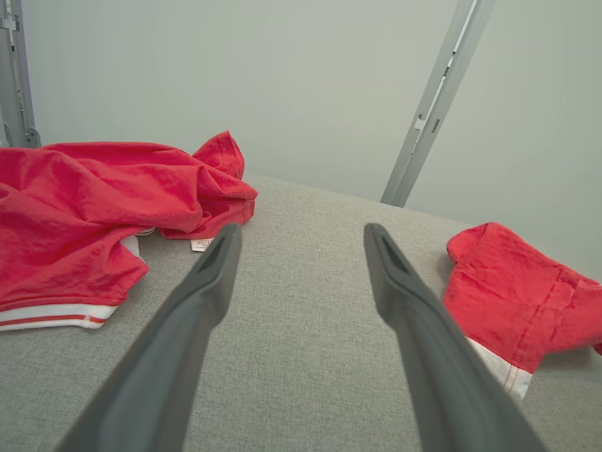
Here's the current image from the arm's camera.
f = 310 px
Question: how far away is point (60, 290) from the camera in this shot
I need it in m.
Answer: Roughly 0.211 m.

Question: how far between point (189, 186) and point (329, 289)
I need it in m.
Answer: 0.172 m or so.

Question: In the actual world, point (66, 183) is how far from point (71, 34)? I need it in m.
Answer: The distance is about 0.678 m.

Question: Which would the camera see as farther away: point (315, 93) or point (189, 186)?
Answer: Point (315, 93) sits farther back.

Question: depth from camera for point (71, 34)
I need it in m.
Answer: That's 0.663 m.

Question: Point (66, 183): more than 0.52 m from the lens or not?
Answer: No

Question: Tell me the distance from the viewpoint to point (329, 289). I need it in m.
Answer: Point (329, 289) sits about 0.311 m away.

